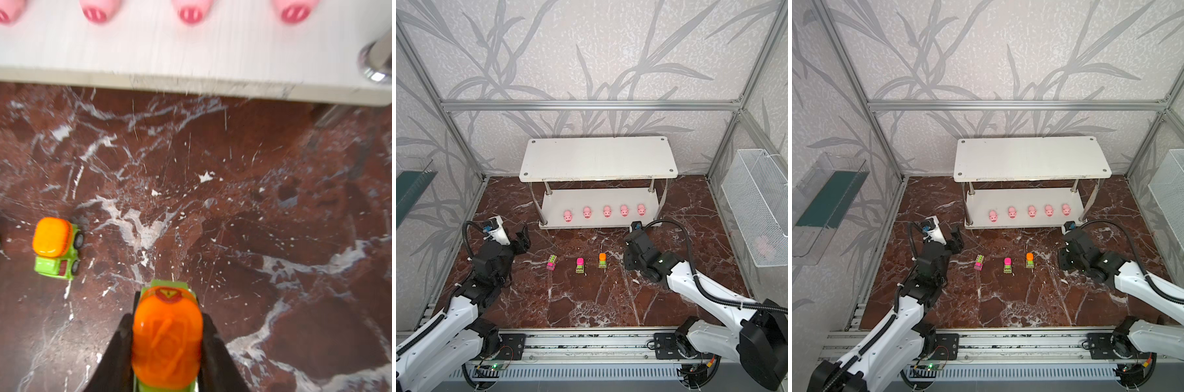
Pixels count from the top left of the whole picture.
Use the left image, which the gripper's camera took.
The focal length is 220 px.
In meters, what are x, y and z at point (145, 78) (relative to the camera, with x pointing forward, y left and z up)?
(0.163, 0.039, 0.083)

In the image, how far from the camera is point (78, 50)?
162 millimetres

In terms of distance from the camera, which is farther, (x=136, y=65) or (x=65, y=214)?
(x=65, y=214)

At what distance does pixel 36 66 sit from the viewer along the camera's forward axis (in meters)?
0.158

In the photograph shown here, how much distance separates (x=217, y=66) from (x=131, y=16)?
0.079 m

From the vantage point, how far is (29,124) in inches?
8.53

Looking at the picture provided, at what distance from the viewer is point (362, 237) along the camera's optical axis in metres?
0.211

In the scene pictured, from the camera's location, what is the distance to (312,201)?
0.704ft

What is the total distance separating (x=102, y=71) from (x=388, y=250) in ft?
0.879

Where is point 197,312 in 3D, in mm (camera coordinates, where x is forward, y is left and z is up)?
(73, 0, -35)

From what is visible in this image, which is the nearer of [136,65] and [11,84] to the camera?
[136,65]

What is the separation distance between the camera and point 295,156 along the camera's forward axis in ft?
0.730

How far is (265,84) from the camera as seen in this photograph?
16.5 centimetres

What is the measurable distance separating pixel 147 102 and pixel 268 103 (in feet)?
0.399

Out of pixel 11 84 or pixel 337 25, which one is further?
pixel 11 84

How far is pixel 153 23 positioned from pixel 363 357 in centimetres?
29.2

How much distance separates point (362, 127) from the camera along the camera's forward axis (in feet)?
0.758
